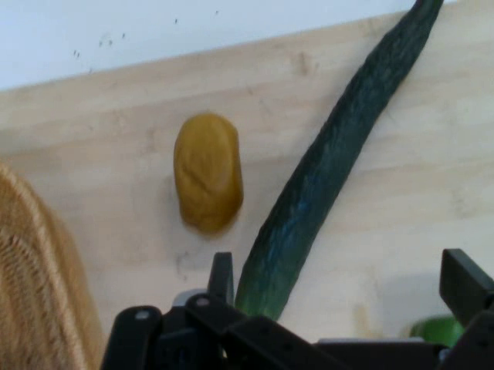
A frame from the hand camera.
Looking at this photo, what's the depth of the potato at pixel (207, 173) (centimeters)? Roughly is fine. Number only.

34

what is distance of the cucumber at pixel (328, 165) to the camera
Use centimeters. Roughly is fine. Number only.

34

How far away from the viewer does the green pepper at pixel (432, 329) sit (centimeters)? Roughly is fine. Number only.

28

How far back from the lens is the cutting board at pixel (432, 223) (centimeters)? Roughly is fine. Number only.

35

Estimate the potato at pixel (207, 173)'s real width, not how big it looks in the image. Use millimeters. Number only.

49

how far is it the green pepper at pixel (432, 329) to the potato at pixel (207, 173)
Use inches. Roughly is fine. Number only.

7

